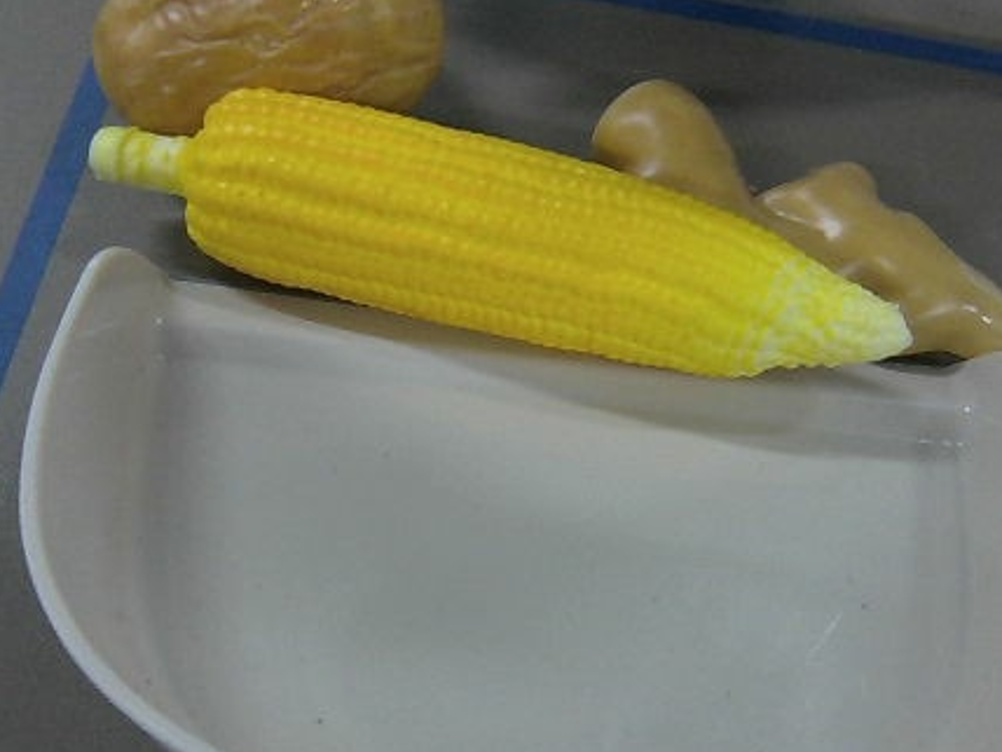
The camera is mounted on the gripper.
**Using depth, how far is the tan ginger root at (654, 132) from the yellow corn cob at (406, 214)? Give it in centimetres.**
~7.4 centimetres

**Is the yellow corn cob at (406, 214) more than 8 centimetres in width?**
no

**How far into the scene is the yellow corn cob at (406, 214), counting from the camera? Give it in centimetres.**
~25.8 centimetres

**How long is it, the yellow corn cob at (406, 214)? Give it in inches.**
~8.1 inches

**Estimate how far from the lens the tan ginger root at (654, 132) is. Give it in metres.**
~0.287 metres

